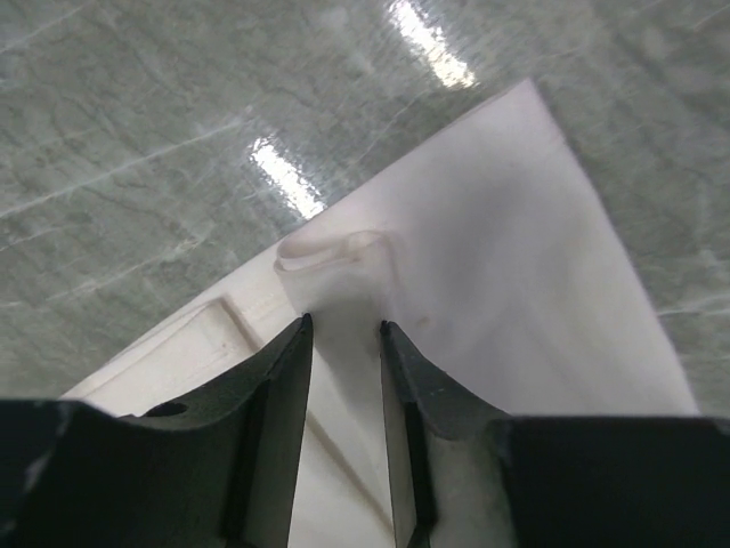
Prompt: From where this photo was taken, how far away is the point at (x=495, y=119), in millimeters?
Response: 134 mm.

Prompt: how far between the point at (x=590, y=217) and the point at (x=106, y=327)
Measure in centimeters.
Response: 19.0 cm.

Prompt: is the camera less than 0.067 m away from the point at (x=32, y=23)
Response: No.

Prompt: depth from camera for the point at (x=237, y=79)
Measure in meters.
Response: 0.146 m.

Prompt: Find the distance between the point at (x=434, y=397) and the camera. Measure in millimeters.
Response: 84 mm.

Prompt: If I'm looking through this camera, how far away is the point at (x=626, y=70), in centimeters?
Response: 12.5 cm.

